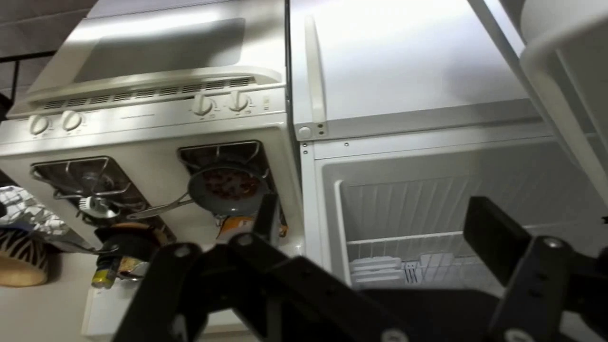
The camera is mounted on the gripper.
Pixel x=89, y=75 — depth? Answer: around 101.2cm
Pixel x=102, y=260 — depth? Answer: around 102.2cm
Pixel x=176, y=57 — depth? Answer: around 103.1cm
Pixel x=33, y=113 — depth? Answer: around 91.8cm
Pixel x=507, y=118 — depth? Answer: around 67.8cm
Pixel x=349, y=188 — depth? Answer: around 75.9cm
